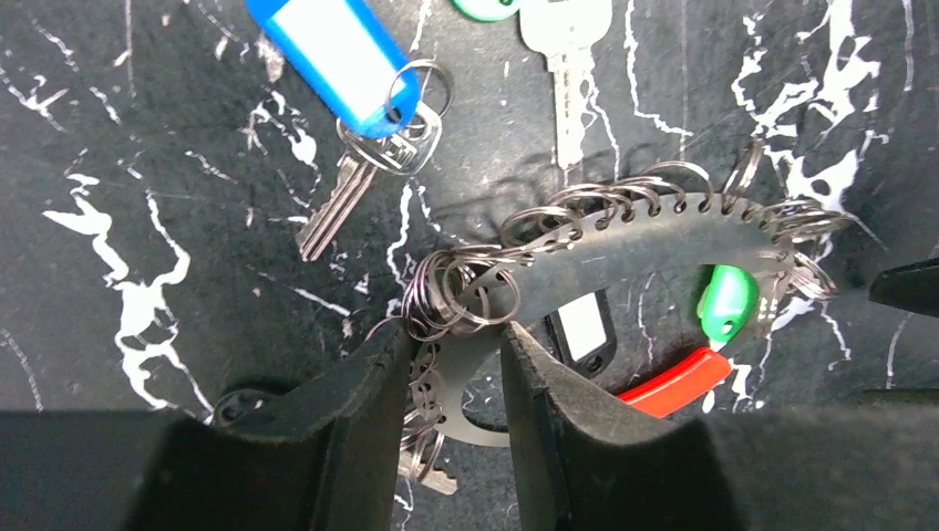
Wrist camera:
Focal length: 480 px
Measuring each object's horizontal distance from the right edge of the image, which is closer, the green-tagged key at 732,292 or the blue-tagged key at 333,41?
the green-tagged key

Someone directly behind the camera, looking where it looks, wants to face the green-tagged key at 732,292. Should they turn right or left?
right

Suppose a depth-based mist overlay is applied to the picture. Which of the blue-tagged key at 333,41 or the green-tagged key at 732,292 would be hidden less by the mist?
the blue-tagged key

